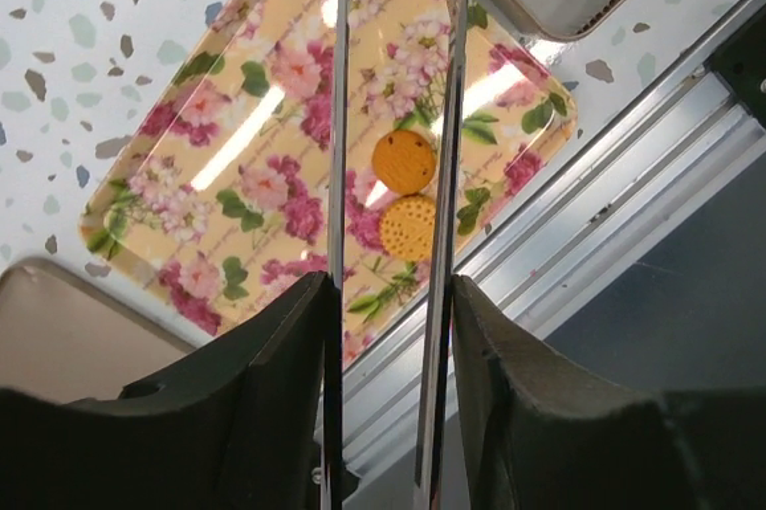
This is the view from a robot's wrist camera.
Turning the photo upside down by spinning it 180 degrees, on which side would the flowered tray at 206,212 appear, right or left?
right

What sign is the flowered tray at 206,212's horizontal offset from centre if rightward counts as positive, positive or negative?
negative

